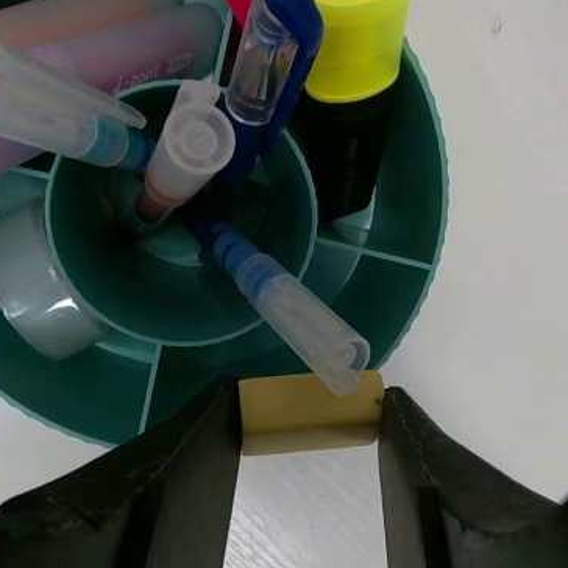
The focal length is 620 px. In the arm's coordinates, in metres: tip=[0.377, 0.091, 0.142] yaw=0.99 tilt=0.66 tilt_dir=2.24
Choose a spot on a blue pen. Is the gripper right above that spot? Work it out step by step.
Blue pen: at (281, 38)
Where the gripper would land: (307, 393)
Offset right in the image ≈ -0.009 m
Offset up in the image ≈ 0.074 m
Image right, in the arm's axes = (cos(yaw), sin(yaw)) = (cos(0.99), sin(0.99)) = (0.549, 0.836)
Image up, in the arm's axes = (-sin(yaw), cos(yaw)) = (-0.836, 0.549)
Move = offset right · image right + offset up · image up = -0.009 · (0.549, 0.836) + 0.074 · (-0.836, 0.549) = (-0.067, 0.033) m
Goal = tip + move = (0.377, 0.091) + (-0.067, 0.033) = (0.310, 0.124) m
Distance to move = √((-0.067)² + 0.033²) = 0.075 m
Lined up (within 0.02 m)? 0.075 ≥ 0.02, so no
